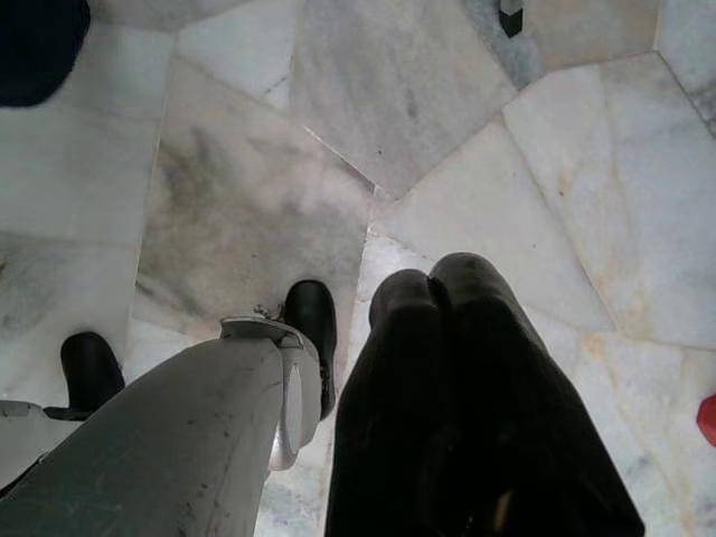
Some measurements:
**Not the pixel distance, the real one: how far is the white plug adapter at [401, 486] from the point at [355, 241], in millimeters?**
not in the image

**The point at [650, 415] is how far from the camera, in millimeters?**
670

